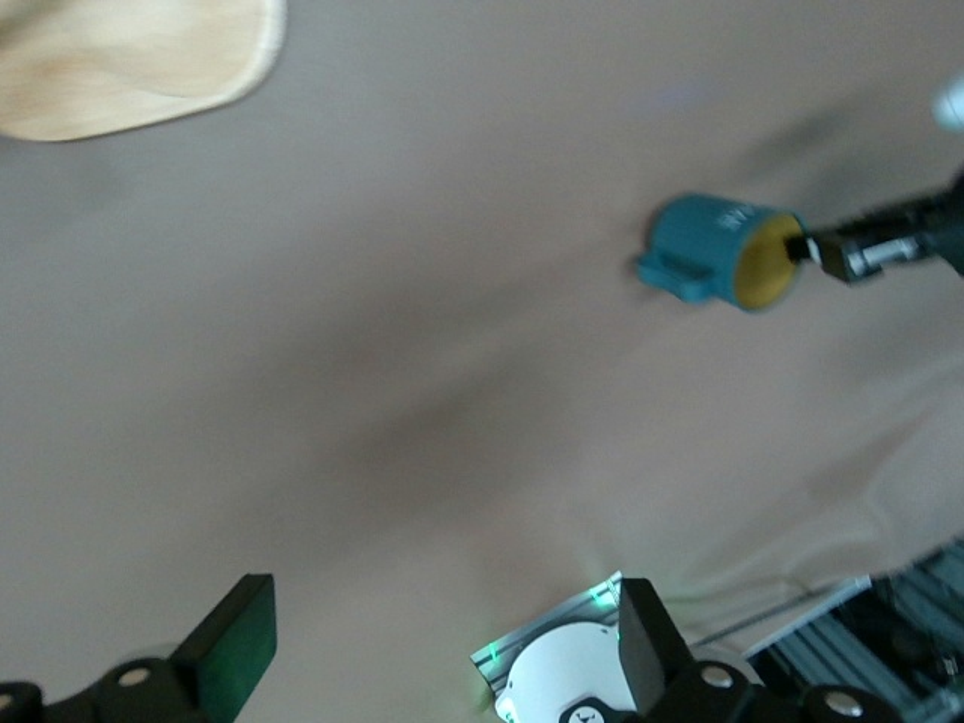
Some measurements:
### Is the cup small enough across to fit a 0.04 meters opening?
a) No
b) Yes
a

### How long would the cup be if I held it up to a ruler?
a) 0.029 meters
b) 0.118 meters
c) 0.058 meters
b

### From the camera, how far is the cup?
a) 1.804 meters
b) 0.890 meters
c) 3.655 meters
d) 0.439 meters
d

